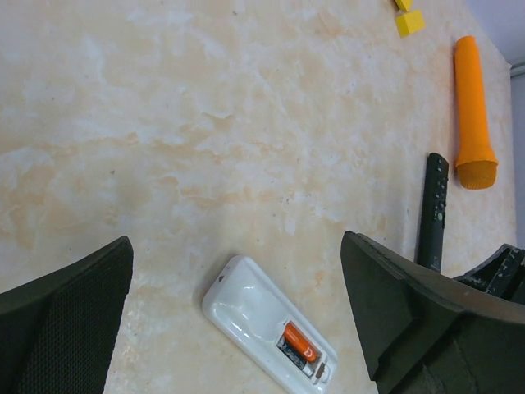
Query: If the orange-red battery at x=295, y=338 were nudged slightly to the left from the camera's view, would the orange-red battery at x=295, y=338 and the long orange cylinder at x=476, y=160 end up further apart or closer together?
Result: further apart
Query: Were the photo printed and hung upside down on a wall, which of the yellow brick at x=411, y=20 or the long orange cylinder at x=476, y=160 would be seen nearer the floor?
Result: the yellow brick
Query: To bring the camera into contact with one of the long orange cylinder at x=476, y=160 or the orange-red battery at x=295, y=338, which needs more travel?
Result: the long orange cylinder
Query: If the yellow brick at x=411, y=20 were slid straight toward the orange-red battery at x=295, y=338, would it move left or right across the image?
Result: left
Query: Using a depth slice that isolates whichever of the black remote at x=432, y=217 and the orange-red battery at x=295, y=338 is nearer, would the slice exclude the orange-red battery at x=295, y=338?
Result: no
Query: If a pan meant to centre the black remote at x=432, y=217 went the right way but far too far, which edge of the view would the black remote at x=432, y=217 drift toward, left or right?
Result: left
